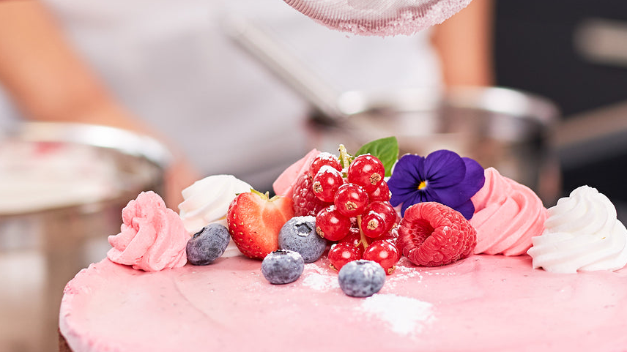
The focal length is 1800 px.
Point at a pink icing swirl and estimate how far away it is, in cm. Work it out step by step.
Location: (506, 215)
Edges: (494, 167), (511, 255)
Size in the image = √((511 − 494)² + (255 − 167)²) = 90 px
Physical size ≈ 2.9 cm
Depth = focal length × physical size / size in the image = 1800 × 2.9 / 90 = 58.0 cm
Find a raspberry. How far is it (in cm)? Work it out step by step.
Location: (434, 235)
Edges: (398, 230), (476, 239)
Size in the image = √((476 − 398)² + (239 − 230)²) = 79 px
Physical size ≈ 2.5 cm
Depth = focal length × physical size / size in the image = 1800 × 2.5 / 79 = 57.0 cm
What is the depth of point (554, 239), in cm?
56.6
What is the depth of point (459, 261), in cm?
57.5
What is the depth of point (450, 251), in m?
0.567
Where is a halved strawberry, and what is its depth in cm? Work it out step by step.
Location: (257, 222)
Edges: (241, 252), (276, 195)
Size in the image = √((276 − 241)² + (252 − 195)²) = 67 px
Physical size ≈ 2.2 cm
Depth = focal length × physical size / size in the image = 1800 × 2.2 / 67 = 59.1 cm
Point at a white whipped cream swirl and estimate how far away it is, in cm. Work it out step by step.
Location: (581, 236)
Edges: (527, 250), (622, 224)
Size in the image = √((622 − 527)² + (250 − 224)²) = 98 px
Physical size ≈ 3.1 cm
Depth = focal length × physical size / size in the image = 1800 × 3.1 / 98 = 56.9 cm
